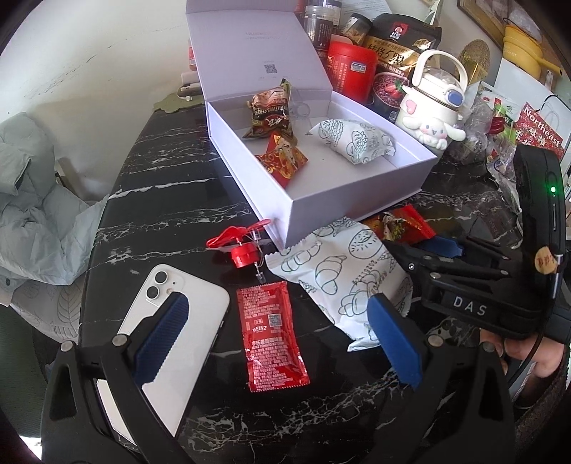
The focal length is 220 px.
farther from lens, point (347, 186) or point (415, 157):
point (415, 157)
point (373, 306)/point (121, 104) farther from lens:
point (121, 104)
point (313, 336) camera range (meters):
0.141
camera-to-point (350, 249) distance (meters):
0.142
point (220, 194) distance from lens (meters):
0.221
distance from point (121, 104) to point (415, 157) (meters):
0.692
